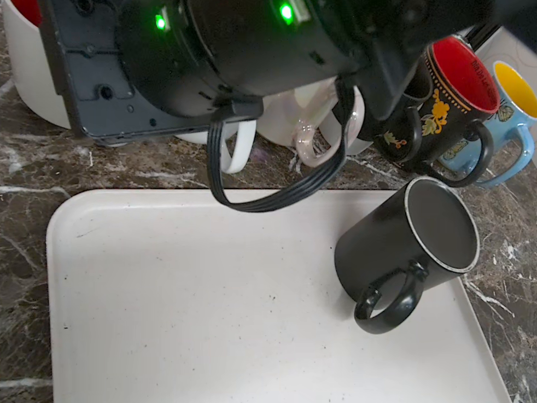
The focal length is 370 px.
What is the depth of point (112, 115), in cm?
15.6
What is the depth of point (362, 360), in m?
0.32
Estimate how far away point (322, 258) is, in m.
0.34
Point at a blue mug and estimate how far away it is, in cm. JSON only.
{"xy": [519, 111], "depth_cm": 42.5}
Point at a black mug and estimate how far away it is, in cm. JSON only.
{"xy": [413, 244], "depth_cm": 27.1}
